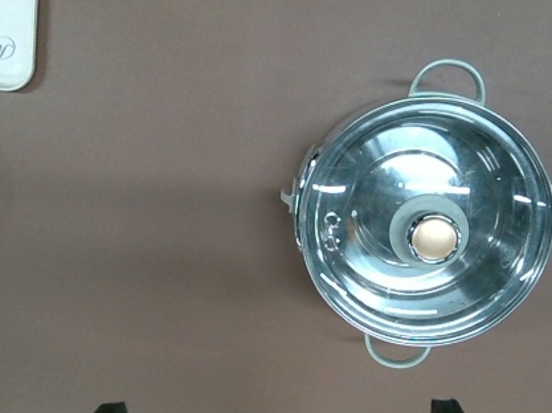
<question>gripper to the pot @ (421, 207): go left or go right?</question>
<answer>Right.</answer>
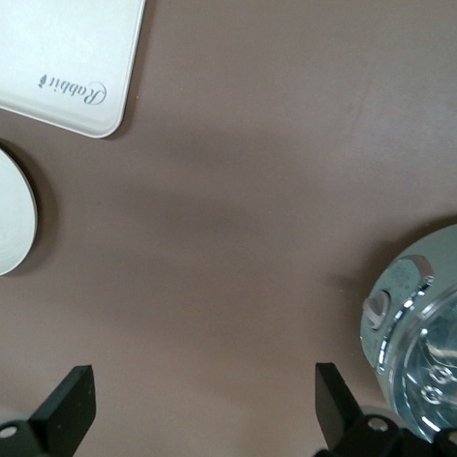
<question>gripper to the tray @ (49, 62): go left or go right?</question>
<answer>Left.</answer>
